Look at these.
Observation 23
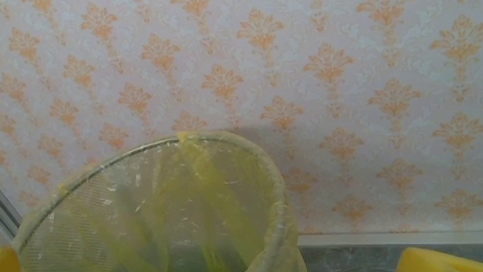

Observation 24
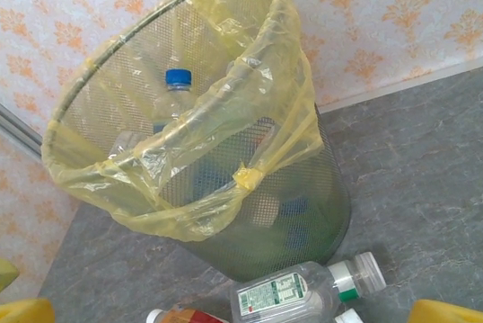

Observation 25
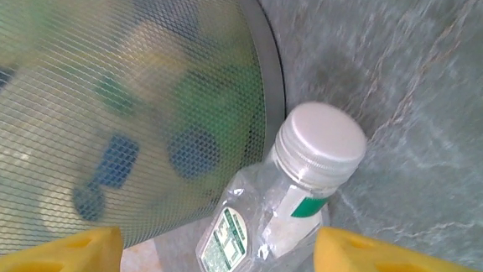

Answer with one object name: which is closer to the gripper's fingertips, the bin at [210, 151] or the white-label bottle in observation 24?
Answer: bin
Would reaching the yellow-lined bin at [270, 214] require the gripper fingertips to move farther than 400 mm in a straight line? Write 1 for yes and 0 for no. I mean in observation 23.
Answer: 0
